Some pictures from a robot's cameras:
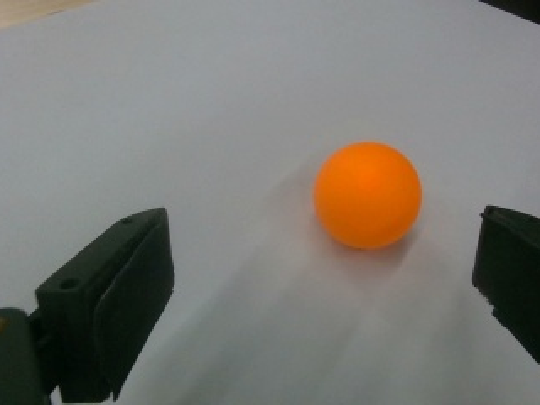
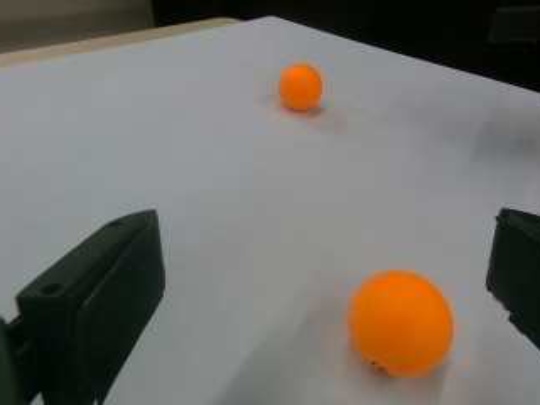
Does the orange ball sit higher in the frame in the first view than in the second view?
yes
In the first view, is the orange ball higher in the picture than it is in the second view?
yes
